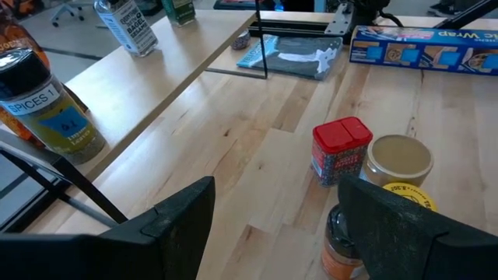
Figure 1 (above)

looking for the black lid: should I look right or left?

left

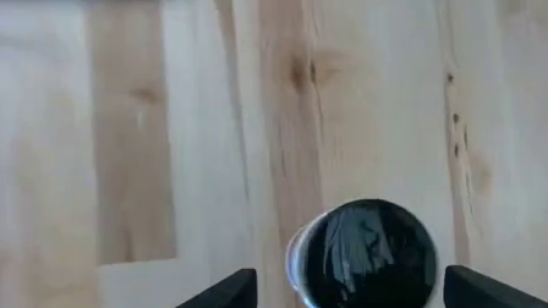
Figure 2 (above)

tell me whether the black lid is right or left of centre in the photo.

right

